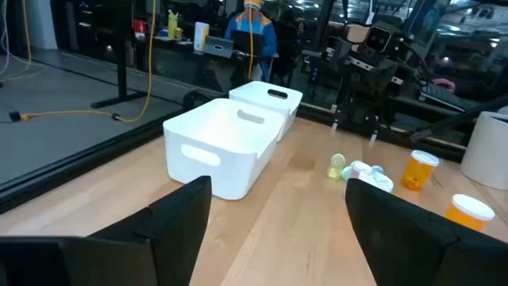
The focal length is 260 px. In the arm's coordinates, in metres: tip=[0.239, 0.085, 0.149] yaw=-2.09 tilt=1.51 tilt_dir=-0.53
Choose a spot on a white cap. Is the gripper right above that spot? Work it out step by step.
White cap: at (471, 206)
Going straight down, the gripper lands: below the image
Error right in the image ≈ 0.296 m
Error up in the image ≈ 0.182 m
Image right, in the arm's axes = (cos(yaw), sin(yaw)) = (cos(-2.09), sin(-2.09)) = (-0.496, -0.868)
Image up, in the arm's axes = (-sin(yaw), cos(yaw)) = (0.868, -0.496)
Move = error right · image right + error up · image up = 0.296 · (-0.496, -0.868) + 0.182 · (0.868, -0.496) = (0.011, -0.347) m
New position = tip + move = (0.239, 0.085) + (0.011, -0.347) = (0.250, -0.262) m
Distance to move = √(0.011² + (-0.347)²) = 0.347 m
Lined up (within 0.02 m)? 0.347 ≥ 0.02, so no
